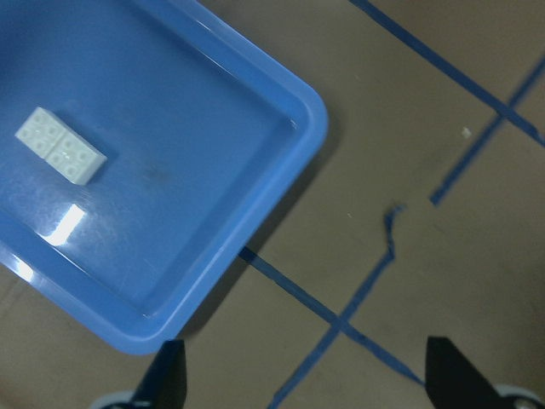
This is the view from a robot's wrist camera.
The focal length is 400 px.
Direction check: does moving the white four-stud block at (48, 136) to the blue tray at (205, 128) mean going left or right in the image?
[A] right
[B] left
A
If the fingers spread to 2 inches, is the white four-stud block at (48, 136) narrow enough for them?
[A] Yes
[B] No
A
